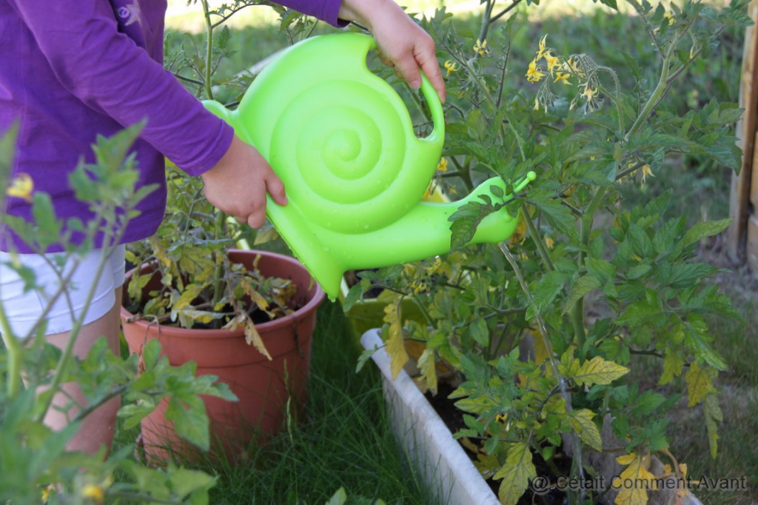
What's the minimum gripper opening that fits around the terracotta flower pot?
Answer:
roughly 0.8 feet
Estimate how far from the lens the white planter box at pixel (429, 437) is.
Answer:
4.6 feet or so.
